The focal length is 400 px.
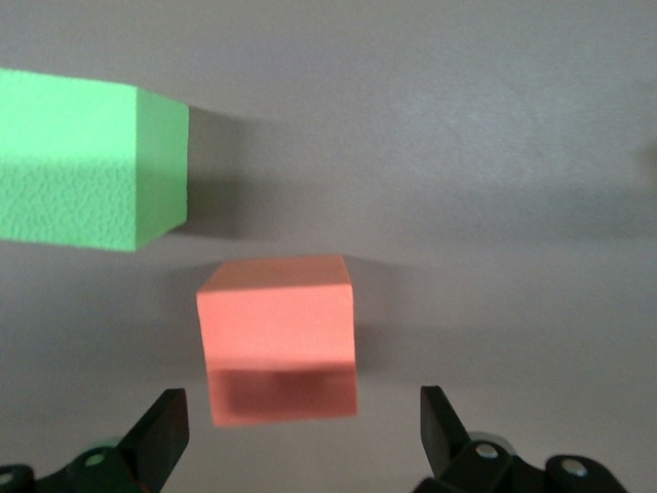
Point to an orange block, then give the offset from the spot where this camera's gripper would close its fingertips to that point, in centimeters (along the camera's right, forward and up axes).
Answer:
(277, 334), offset (-1.0, -0.8, 2.6)

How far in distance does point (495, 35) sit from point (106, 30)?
0.189 meters

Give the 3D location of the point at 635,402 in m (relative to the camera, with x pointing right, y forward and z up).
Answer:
(0.184, 0.237, -0.093)

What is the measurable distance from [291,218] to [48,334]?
0.149 meters

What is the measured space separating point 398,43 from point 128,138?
0.132m

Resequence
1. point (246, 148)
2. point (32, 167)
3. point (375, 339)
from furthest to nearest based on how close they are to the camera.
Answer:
point (375, 339) > point (246, 148) > point (32, 167)

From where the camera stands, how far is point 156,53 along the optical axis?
0.628 feet

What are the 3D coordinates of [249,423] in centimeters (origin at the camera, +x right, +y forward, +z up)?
(-3.4, 16.4, -7.3)

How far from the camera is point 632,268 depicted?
0.221 m

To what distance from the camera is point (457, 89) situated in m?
0.199

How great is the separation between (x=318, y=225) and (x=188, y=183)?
0.071 meters

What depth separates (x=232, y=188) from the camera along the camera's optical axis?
205mm

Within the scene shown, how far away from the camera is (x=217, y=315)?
154mm

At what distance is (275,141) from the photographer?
201mm

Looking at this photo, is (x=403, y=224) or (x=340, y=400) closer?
(x=340, y=400)

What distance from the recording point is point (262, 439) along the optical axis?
234mm

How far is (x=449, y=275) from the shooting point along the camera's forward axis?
8.58 inches

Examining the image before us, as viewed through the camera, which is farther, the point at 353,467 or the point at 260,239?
the point at 353,467
